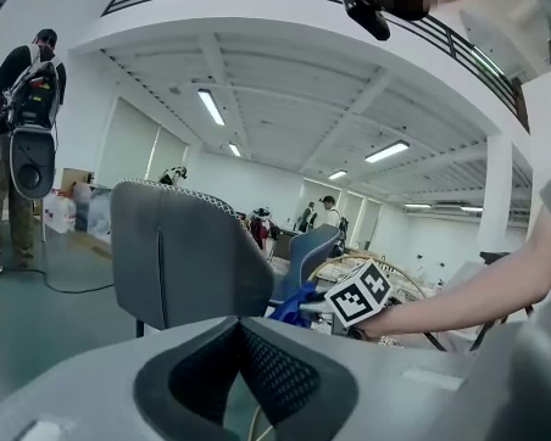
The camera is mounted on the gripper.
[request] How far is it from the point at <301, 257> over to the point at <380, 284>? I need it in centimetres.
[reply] 76.4 centimetres.
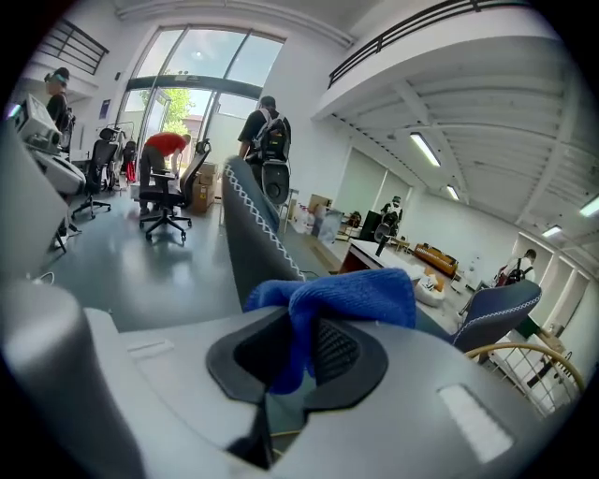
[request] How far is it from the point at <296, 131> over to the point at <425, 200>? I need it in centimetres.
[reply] 492.5 centimetres.
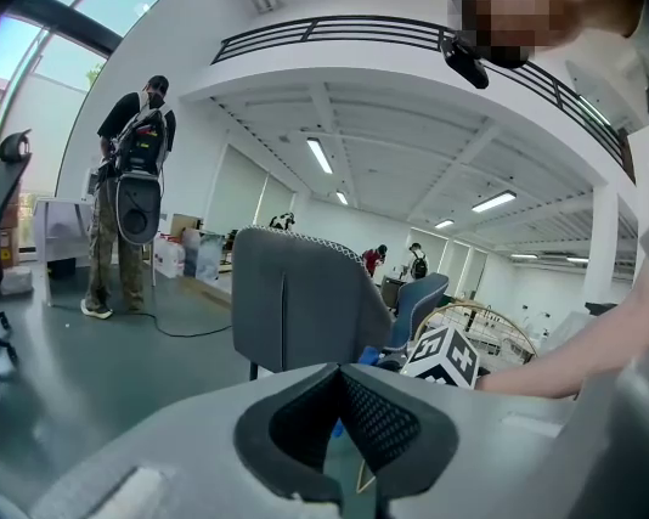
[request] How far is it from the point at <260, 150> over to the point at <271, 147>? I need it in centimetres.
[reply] 25.5 centimetres.
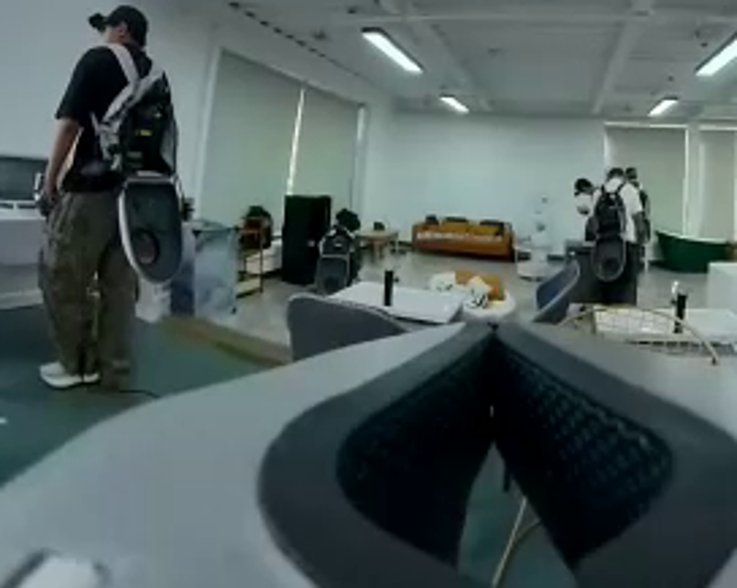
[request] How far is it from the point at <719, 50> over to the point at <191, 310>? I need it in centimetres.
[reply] 489.9 centimetres.
